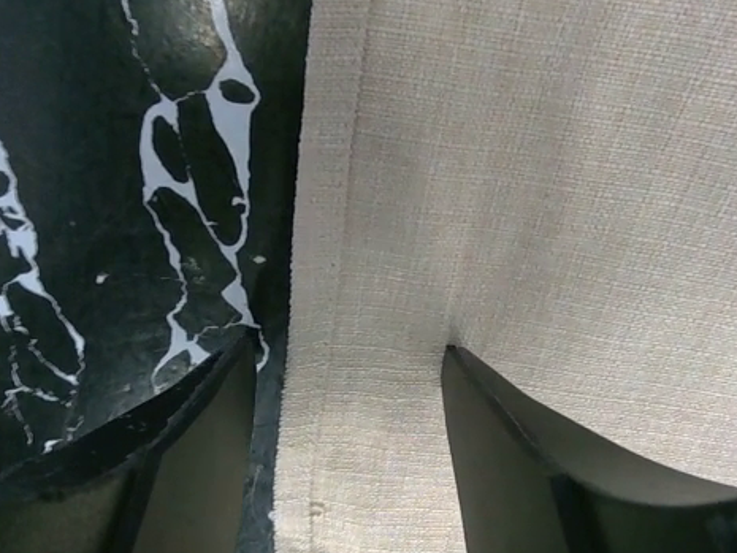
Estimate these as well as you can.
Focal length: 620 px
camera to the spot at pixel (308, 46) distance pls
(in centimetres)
12 cm
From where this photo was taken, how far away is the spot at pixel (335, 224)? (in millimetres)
138 mm
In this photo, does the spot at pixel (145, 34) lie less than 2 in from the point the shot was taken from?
No
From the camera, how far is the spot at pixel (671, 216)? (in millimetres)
134 mm
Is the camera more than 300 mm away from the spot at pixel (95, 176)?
No
